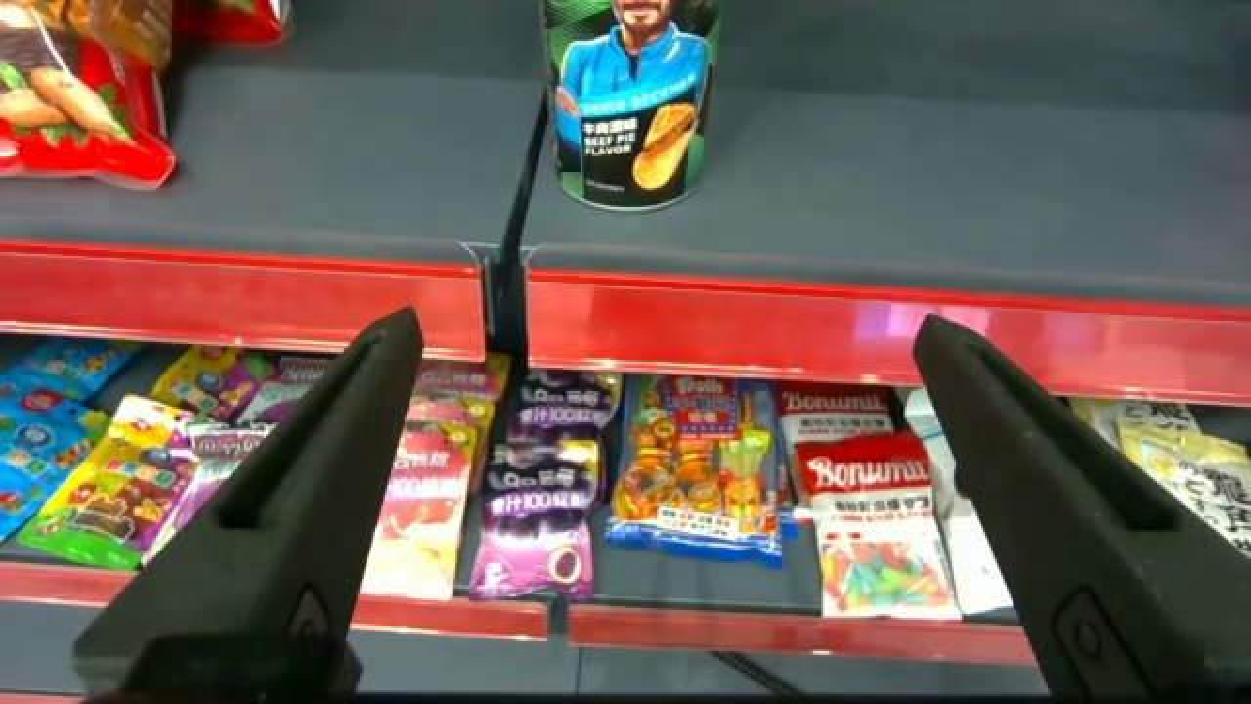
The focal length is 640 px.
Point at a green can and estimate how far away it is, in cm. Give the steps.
Position in the image: (630, 100)
Endpoints: (554, 105), (706, 105)
Apparent size = 706 − 554 = 152 px
Physical size ≈ 5.8 cm
Distance = focal length × physical size ÷ apparent size = 640 × 5.8 ÷ 152 = 24.4 cm
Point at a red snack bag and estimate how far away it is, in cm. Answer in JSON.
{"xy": [79, 88], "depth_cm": 26.9}
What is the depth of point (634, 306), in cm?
24.5
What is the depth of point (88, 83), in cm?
27.1
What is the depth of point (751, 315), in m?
0.24
